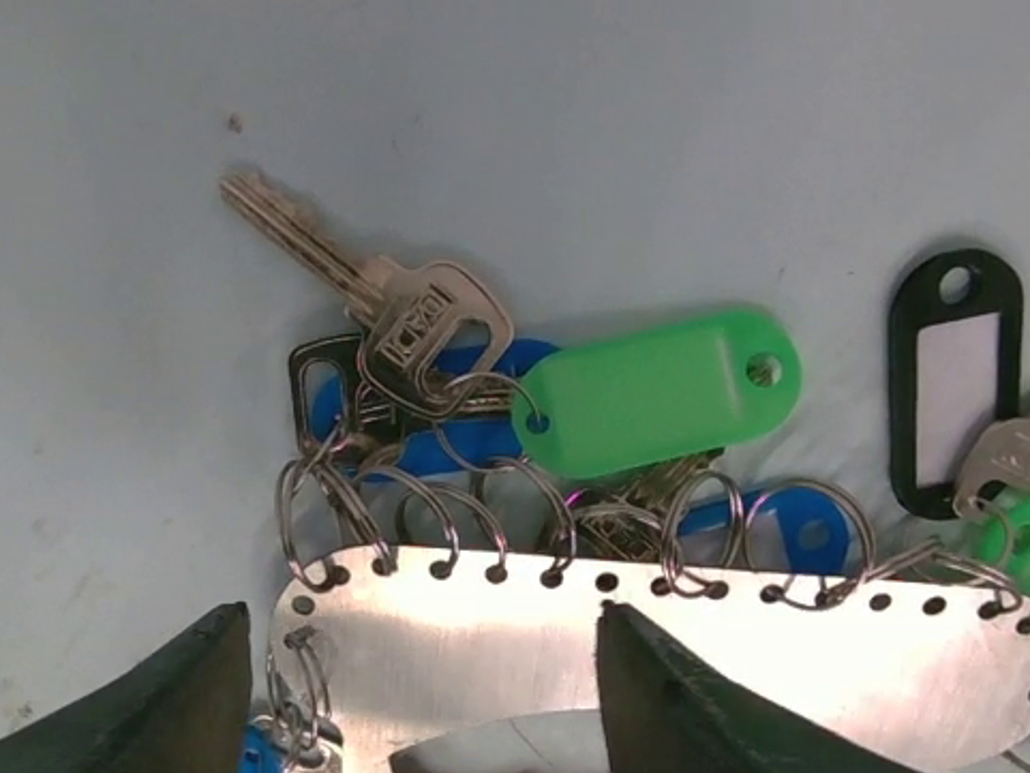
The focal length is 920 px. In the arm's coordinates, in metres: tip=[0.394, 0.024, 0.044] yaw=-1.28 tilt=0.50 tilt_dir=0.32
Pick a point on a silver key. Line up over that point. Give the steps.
Silver key: pixel (429, 326)
Going straight down, the gripper lands at: (426, 574)
Gap right in the picture ≈ 0.001 m
Gap up in the picture ≈ 0.045 m
Picture right, in the arm's axes = (cos(yaw), sin(yaw)) = (cos(-1.28), sin(-1.28)) = (0.287, -0.958)
Picture up, in the arm's axes = (-sin(yaw), cos(yaw)) = (0.958, 0.287)
Move = gap right * picture right + gap up * picture up = 0.001 * (0.287, -0.958) + 0.045 * (0.958, 0.287) = (0.043, 0.012) m
Goal = tip + move = (0.394, 0.024) + (0.043, 0.012) = (0.437, 0.036) m
Length of the move = sqrt(0.043^2 + 0.012^2) = 0.045 m
Already lined up (within 0.02 m)? 0.045 >= 0.02, so no
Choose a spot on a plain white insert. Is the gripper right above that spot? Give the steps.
Plain white insert: pixel (968, 382)
Going straight down, the gripper lands at: (426, 574)
Gap right in the picture ≈ 0.094 m
Gap up in the picture ≈ 0.035 m
Picture right, in the arm's axes = (cos(yaw), sin(yaw)) = (cos(-1.28), sin(-1.28)) = (0.287, -0.958)
Picture up, in the arm's axes = (-sin(yaw), cos(yaw)) = (0.958, 0.287)
Move = gap right * picture right + gap up * picture up = 0.094 * (0.287, -0.958) + 0.035 * (0.958, 0.287) = (0.061, -0.080) m
Goal = tip + move = (0.394, 0.024) + (0.061, -0.080) = (0.455, -0.056) m
Length of the move = sqrt(0.061^2 + (-0.080)^2) = 0.101 m
Lined up (within 0.02 m)? 0.101 >= 0.02, so no
